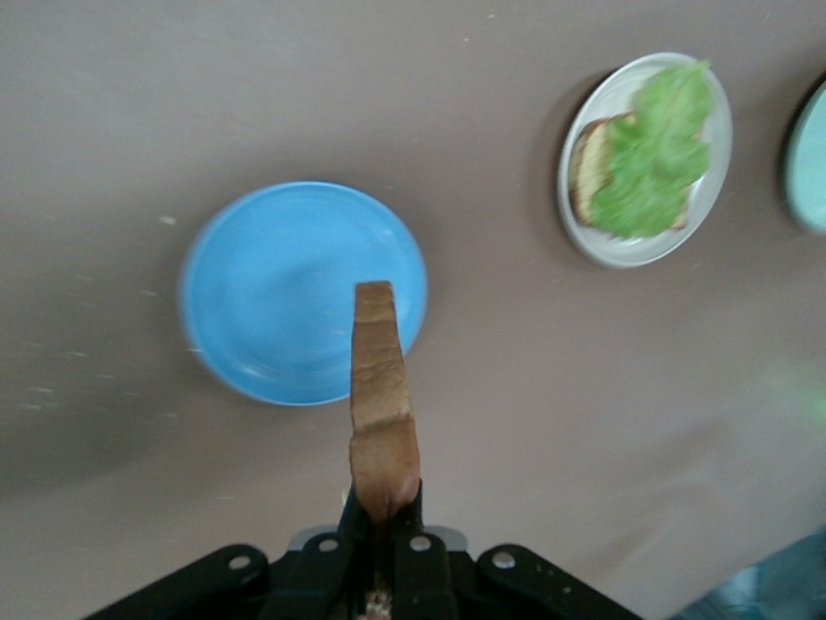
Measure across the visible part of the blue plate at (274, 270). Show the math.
True span ≈ 19.9 cm
Edge pixels: (204, 362), (398, 219)
Span in the image = √((398 - 204)² + (362 - 219)²) = 241 px
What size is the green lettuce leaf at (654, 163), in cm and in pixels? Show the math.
True span ≈ 16.1 cm
Edge pixels: (638, 237), (677, 65)
Span in the image = √((677 - 638)² + (237 - 65)²) = 176 px
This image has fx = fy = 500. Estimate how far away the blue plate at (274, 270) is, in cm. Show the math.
Distance = focal length · true span / span in the image = 500 · 19.9 / 241 = 41.3 cm
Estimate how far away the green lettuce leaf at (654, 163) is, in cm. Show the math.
Distance = focal length · true span / span in the image = 500 · 16.1 / 176 = 45.7 cm
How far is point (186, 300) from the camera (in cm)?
38.7
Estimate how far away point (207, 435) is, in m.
0.461
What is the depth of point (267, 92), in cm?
37.7
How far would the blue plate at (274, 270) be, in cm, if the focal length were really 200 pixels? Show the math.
Distance = focal length · true span / span in the image = 200 · 19.9 / 241 = 16.5 cm
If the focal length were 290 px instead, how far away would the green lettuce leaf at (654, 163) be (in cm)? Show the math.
Distance = focal length · true span / span in the image = 290 · 16.1 / 176 = 26.5 cm
